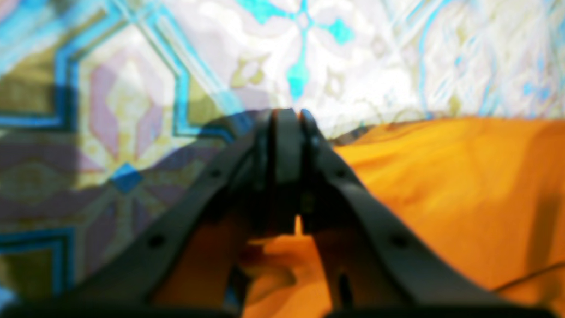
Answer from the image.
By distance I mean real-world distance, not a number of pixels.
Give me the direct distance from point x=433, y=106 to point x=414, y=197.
5.9 centimetres
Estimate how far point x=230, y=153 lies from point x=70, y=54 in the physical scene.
5.5 centimetres
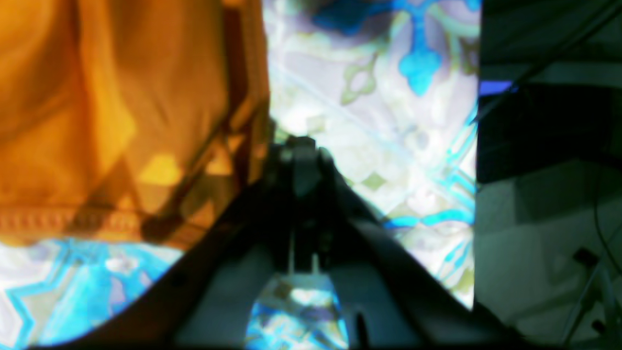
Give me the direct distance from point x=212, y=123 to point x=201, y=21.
3.1 centimetres
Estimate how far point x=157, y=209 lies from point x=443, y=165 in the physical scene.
10.6 centimetres
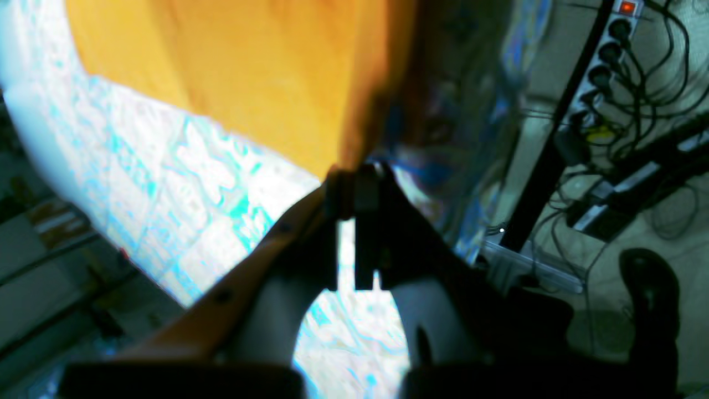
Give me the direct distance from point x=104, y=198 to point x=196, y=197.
44.4 centimetres
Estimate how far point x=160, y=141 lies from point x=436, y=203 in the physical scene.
30.6 centimetres
